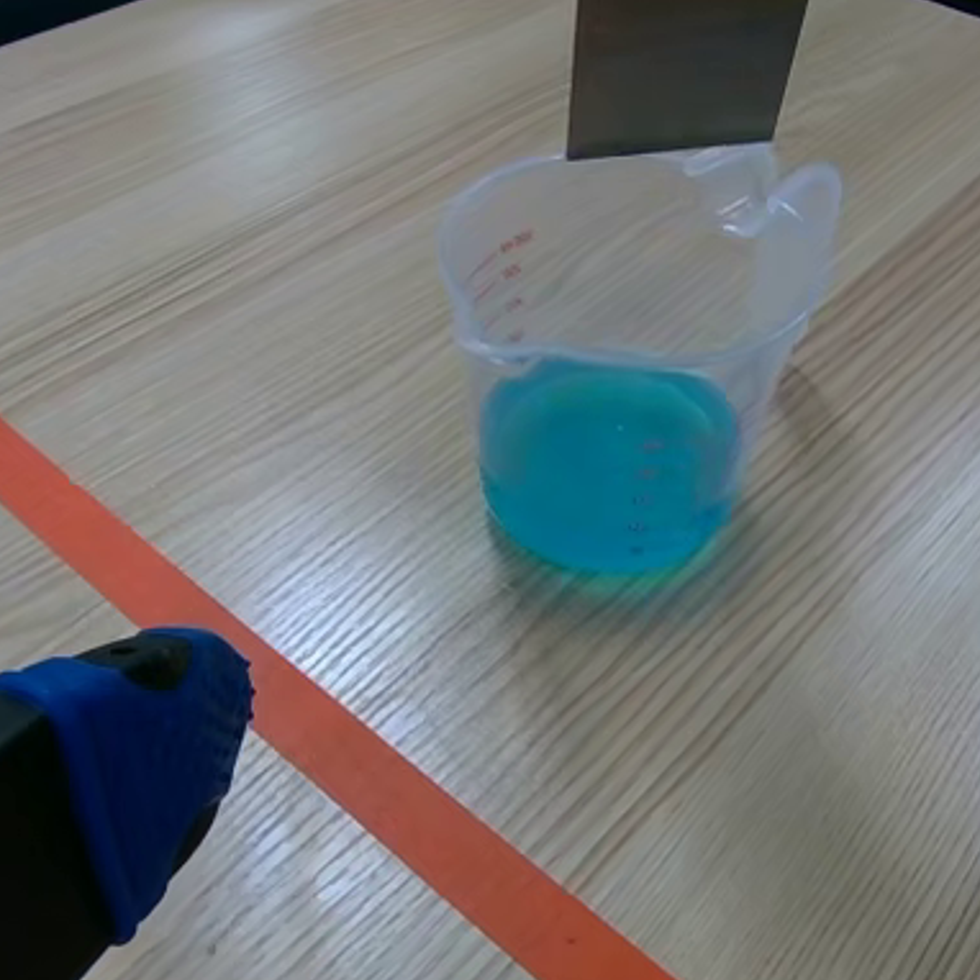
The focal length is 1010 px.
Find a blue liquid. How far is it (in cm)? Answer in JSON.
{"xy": [609, 465], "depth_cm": 25.5}
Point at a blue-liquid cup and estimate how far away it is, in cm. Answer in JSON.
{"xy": [632, 298], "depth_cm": 30.6}
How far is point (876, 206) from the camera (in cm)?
41.6
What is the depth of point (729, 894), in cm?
23.6
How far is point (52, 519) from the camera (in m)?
0.297
